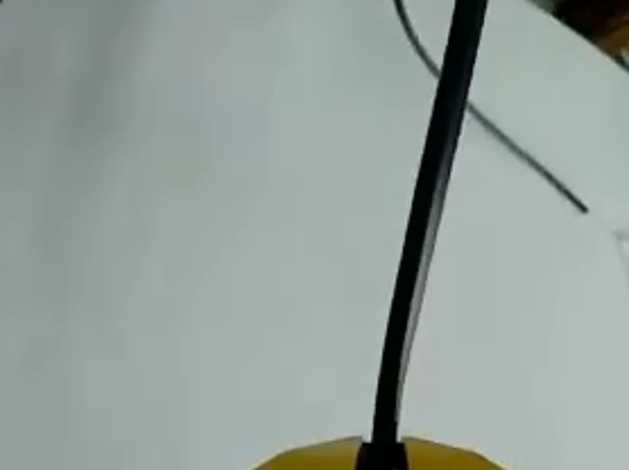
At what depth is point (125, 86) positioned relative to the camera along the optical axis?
24.4 cm

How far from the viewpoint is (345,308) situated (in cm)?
24.6

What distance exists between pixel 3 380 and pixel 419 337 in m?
0.210

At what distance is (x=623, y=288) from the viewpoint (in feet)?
1.292

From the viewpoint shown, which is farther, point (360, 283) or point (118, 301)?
point (360, 283)

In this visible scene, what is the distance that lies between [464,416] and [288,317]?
0.115 metres

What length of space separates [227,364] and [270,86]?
17.6cm

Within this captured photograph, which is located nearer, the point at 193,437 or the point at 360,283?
the point at 193,437

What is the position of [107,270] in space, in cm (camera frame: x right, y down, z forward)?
(-9.2, 1.6, 19.9)

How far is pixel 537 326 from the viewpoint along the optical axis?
309 millimetres

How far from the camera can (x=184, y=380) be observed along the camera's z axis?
0.193 meters

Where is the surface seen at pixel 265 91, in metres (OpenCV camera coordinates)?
(-0.032, -0.090, 0.292)

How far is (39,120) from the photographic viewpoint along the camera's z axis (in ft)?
0.692

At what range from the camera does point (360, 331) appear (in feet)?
0.801

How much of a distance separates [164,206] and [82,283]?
0.185 ft

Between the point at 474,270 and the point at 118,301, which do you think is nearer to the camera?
the point at 118,301

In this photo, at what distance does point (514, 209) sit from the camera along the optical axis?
1.179 feet
